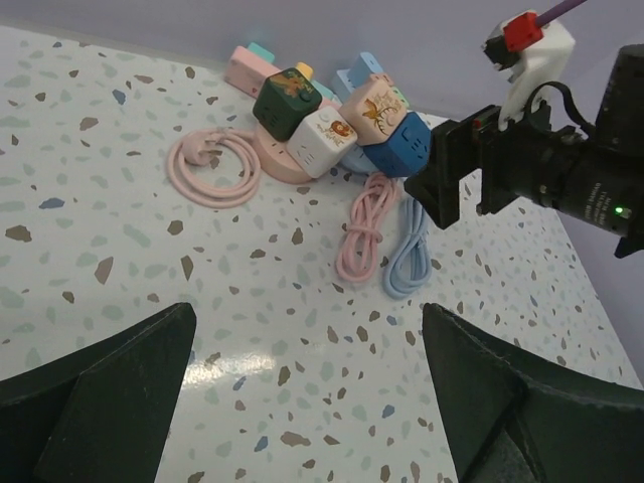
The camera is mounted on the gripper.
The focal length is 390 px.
(1) If a text caption were centered exactly between the dark green cube seen at [289, 98] and the blue cube seen at [400, 156], on which side of the caption would the dark green cube seen at [289, 98] be: right or left?
Solution: left
(2) If the dark green cube seen at [289, 98] were knocked directly away from the blue cube seen at [400, 156], would it slide toward the left or right edge of the picture?
Solution: left
